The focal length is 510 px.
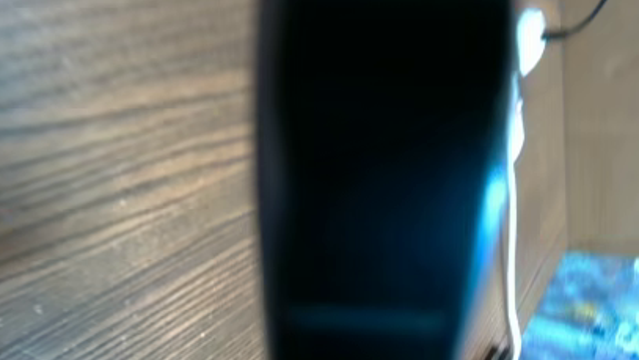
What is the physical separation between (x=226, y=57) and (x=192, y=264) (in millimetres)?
99

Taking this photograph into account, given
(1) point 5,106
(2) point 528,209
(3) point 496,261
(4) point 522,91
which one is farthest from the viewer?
(2) point 528,209

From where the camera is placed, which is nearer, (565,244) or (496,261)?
(496,261)

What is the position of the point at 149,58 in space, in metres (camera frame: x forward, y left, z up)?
(0.211, 0.070, 0.050)

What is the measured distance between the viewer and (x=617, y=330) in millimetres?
921

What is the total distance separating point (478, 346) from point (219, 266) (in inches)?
15.48

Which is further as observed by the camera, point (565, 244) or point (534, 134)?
point (565, 244)

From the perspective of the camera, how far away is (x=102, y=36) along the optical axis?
0.637ft

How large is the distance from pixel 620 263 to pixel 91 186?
3.053 feet

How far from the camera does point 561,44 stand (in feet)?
2.637

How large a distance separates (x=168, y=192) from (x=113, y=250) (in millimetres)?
34

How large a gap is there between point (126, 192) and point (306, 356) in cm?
16.6

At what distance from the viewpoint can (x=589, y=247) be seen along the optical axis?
0.892m

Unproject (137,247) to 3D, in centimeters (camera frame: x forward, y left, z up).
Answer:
(20.9, 7.5, -2.8)

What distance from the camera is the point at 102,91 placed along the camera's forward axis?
0.639 feet

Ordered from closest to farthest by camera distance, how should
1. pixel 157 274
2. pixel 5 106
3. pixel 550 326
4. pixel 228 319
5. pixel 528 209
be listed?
pixel 5 106 → pixel 157 274 → pixel 228 319 → pixel 528 209 → pixel 550 326

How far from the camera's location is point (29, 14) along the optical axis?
17.3 centimetres

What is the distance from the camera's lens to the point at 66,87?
18.4 cm

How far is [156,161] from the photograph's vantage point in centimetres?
21.5

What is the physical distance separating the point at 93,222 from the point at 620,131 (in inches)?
33.04

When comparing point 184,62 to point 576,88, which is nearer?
point 184,62

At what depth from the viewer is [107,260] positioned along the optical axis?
0.198 m

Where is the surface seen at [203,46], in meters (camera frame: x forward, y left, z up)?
(0.234, 0.053, 0.061)
